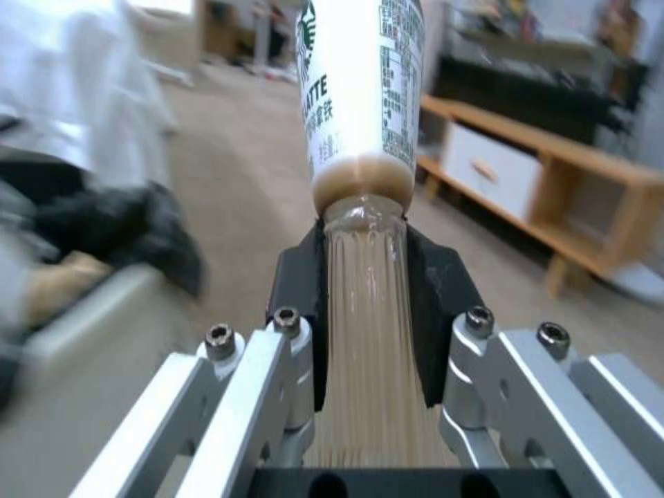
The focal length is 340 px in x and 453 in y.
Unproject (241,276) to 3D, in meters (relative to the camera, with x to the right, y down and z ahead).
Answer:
(-0.281, 0.065, 1.052)

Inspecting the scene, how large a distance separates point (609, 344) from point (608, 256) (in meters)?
0.219

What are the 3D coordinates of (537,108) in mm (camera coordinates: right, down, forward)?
(976, -498, 1597)

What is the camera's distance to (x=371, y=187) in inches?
4.36

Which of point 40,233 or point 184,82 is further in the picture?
point 184,82

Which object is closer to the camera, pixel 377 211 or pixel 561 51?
pixel 377 211

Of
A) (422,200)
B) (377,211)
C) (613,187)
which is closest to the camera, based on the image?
(377,211)

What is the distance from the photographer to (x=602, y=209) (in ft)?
4.366

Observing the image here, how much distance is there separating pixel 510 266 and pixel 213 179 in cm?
136.6

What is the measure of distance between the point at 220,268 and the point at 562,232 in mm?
1286

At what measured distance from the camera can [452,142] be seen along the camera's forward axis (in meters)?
1.660

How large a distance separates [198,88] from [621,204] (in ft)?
10.677

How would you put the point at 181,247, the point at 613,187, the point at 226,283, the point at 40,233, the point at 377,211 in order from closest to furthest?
the point at 377,211 < the point at 181,247 < the point at 40,233 < the point at 226,283 < the point at 613,187

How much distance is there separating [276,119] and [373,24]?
282.3 centimetres

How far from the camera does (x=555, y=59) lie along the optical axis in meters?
2.477

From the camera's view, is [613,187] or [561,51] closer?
[613,187]

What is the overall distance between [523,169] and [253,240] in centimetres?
108.4

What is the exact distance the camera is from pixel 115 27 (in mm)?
584

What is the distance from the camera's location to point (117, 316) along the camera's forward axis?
179 millimetres

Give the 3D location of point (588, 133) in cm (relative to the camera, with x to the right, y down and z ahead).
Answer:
(108.6, -36.3, 141.6)

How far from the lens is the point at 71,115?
0.517 m

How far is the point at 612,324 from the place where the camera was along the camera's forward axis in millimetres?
1215

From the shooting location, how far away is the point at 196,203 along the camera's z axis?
54.04 inches
